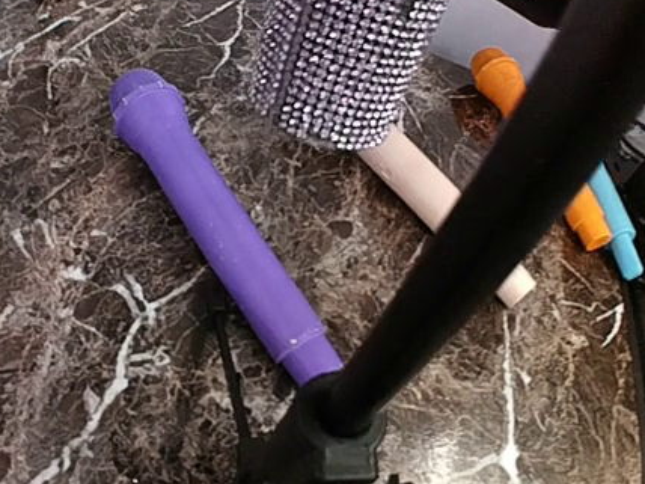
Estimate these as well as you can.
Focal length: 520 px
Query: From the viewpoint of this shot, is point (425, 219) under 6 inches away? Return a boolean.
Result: false
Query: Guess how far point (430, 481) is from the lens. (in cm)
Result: approx. 24.8 centimetres
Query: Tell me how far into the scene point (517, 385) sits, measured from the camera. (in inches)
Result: approx. 11.8 inches
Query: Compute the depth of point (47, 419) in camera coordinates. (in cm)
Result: approx. 21.4 centimetres
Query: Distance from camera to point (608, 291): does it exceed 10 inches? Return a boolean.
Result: true
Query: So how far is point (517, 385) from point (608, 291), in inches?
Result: approx. 5.6 inches
